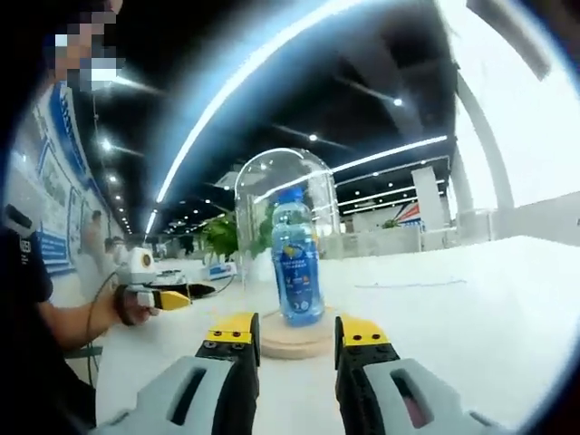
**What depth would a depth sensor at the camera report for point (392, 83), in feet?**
6.0ft

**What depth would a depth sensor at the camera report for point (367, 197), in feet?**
15.3ft

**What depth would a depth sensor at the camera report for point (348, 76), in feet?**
6.0ft

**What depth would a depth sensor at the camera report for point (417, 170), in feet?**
13.0ft

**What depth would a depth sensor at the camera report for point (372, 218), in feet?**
15.6ft

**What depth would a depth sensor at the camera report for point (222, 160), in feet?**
10.7ft

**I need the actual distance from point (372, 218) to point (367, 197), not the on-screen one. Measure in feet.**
2.0ft

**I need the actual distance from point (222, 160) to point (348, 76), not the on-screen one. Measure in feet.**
8.4ft

